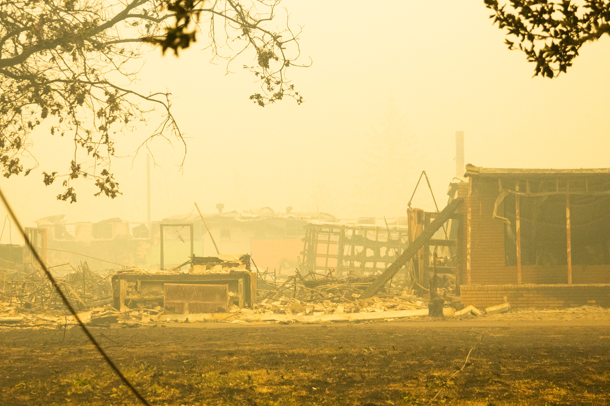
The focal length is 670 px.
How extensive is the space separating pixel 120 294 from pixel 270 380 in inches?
493

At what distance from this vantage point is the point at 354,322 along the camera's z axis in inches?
744

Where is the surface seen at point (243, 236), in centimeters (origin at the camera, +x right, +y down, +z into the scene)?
(-453, 244, 4949)

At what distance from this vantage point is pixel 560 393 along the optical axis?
8474 mm

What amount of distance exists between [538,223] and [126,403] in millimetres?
17627

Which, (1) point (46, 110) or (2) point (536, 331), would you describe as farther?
(2) point (536, 331)

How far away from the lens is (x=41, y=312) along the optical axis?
21.0 m

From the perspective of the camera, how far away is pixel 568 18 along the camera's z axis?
15.3ft

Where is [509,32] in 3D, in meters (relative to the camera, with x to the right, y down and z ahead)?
(1.52, -1.27, 4.99)

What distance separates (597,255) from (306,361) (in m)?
14.8

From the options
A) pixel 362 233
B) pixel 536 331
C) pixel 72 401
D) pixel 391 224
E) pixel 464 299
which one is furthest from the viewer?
pixel 391 224

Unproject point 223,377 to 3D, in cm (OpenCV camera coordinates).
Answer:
(-115, 246, 959)

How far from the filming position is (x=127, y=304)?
20.9 metres

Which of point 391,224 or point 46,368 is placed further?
point 391,224

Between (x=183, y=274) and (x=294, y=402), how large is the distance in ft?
42.8

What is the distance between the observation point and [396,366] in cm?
1054

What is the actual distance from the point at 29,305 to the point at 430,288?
12.7 meters

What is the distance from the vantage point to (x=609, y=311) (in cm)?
2002

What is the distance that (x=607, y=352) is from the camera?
1174 cm

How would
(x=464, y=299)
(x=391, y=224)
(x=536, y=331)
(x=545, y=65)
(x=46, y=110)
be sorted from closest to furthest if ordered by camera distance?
(x=545, y=65)
(x=46, y=110)
(x=536, y=331)
(x=464, y=299)
(x=391, y=224)

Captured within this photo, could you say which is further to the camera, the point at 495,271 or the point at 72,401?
the point at 495,271

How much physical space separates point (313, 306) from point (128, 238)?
30475 millimetres

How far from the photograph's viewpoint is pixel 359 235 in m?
31.3
